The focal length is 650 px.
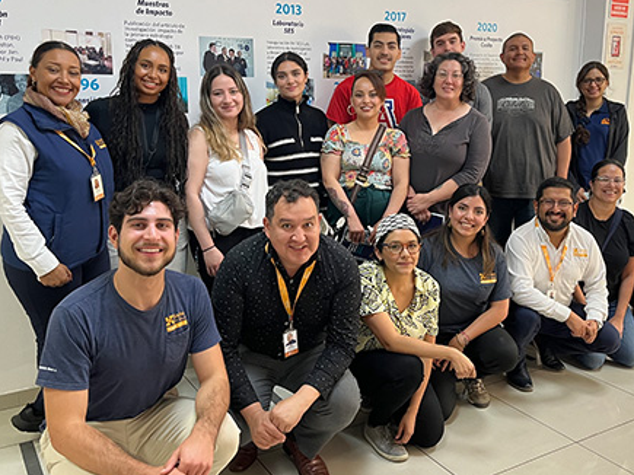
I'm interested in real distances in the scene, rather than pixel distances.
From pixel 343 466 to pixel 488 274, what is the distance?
107cm

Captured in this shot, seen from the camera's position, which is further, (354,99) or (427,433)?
(354,99)

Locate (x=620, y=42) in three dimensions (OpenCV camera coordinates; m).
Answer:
(2.30, -1.47, 4.85)

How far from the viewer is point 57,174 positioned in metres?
2.54

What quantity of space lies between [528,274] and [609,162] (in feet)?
2.66

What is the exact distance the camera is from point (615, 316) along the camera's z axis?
3497 millimetres

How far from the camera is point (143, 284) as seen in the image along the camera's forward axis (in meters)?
2.05

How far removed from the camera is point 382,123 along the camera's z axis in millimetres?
3501

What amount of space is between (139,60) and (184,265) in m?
0.97

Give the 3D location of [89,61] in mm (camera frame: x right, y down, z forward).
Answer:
(-1089, -842, 3211)

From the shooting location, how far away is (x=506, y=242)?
368 cm

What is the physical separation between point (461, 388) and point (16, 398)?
221 centimetres

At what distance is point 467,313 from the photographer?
118 inches

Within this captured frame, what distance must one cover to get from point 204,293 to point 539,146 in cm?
242

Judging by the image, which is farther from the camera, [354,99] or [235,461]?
[354,99]

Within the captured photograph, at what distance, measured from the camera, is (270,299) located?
95.7 inches

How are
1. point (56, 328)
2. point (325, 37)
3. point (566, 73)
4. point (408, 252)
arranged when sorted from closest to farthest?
point (56, 328) → point (408, 252) → point (325, 37) → point (566, 73)

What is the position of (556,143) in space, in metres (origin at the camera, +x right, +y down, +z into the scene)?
(1.46, -0.58, 3.93)

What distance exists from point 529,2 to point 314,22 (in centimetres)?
177

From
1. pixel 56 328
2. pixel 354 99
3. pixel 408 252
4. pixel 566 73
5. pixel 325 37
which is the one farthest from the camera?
pixel 566 73

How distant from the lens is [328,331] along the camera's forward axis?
251 centimetres

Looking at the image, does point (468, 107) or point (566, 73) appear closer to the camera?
point (468, 107)

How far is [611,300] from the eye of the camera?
143 inches
